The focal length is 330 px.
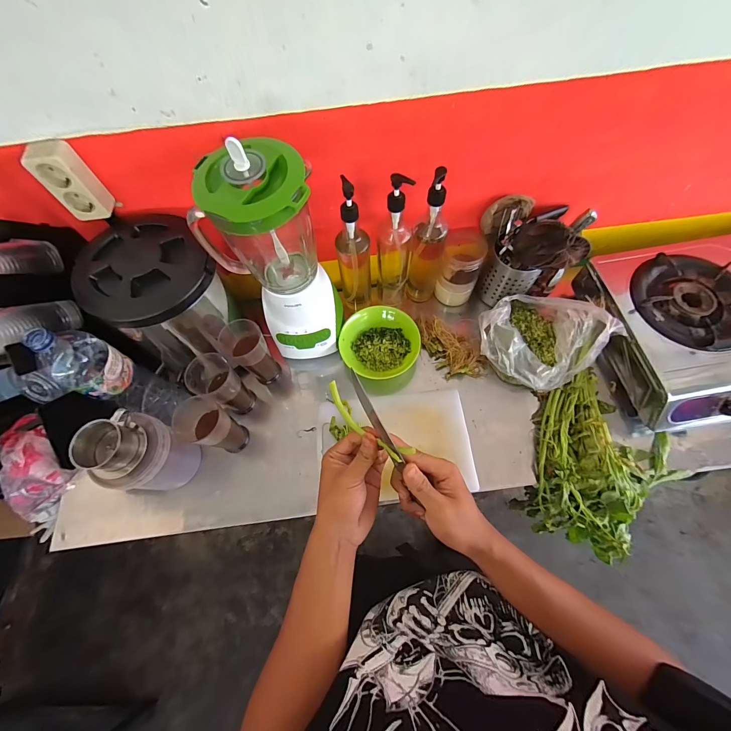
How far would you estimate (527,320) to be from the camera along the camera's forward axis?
0.688 m

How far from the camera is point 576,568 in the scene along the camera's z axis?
1.183 m

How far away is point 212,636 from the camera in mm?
1212

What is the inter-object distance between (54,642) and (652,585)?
86.28 inches

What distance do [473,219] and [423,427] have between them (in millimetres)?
439

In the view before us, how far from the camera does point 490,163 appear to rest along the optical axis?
58.3 centimetres

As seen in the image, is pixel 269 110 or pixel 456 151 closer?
pixel 269 110

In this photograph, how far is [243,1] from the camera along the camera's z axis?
360 millimetres

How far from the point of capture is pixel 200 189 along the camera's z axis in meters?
0.420

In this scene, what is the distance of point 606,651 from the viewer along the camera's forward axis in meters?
0.319

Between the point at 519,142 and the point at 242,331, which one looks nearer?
the point at 519,142

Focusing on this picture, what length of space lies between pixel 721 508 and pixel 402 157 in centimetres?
170.2

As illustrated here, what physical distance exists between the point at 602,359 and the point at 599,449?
21.1 centimetres

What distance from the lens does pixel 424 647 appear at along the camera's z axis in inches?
12.67

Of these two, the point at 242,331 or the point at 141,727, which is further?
the point at 141,727

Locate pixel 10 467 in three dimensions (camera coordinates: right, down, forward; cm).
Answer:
(-53.7, 15.5, 49.6)

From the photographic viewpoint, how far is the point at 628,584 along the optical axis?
1184 mm

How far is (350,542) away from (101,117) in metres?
0.641

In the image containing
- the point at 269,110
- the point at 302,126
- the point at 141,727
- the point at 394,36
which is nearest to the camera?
the point at 394,36

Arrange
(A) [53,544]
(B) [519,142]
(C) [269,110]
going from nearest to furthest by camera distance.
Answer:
(C) [269,110]
(B) [519,142]
(A) [53,544]

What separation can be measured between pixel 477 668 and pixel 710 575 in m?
1.524

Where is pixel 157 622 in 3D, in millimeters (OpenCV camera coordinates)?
(-774, 958, 1223)

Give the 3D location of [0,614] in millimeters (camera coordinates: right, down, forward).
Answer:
(-1356, 926, 1218)
